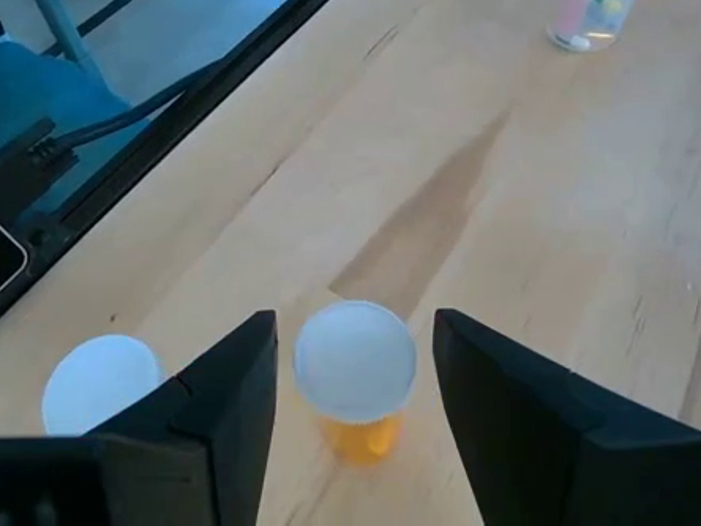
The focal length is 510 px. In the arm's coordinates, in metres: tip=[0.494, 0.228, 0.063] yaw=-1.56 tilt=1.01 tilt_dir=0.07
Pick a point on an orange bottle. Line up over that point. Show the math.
Orange bottle: pixel (356, 383)
Spot straight below the gripper: (365, 330)
Error right in the image: about -0.002 m
Error up in the image: about -0.015 m
Image right, in the arm's axes = (cos(yaw), sin(yaw)) = (cos(-1.56), sin(-1.56)) = (0.011, -1.000)
Image up, in the arm's axes = (-sin(yaw), cos(yaw)) = (1.000, 0.011)
Move = error right * image right + error up * image up = -0.002 * (0.011, -1.000) + (-0.015) * (1.000, 0.011) = (-0.015, 0.002) m
Target = tip + move = (0.494, 0.228) + (-0.015, 0.002) = (0.479, 0.230) m
Distance to move = sqrt((-0.015)^2 + 0.002^2) = 0.015 m
Lined up already (within 0.02 m)? 0.015 < 0.02, so yes
